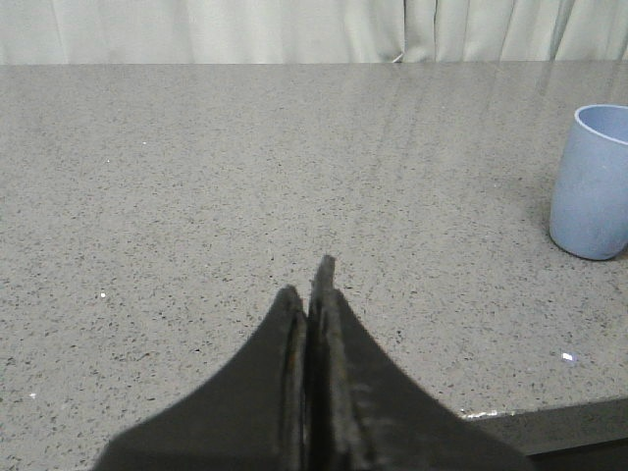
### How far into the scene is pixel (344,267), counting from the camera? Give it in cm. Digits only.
36.8

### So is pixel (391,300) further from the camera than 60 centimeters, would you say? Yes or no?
No.

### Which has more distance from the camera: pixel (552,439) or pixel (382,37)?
pixel (382,37)

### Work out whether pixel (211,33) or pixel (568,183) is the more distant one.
pixel (211,33)

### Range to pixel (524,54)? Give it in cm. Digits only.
85.1

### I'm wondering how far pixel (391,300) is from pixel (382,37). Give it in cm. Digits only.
57.1

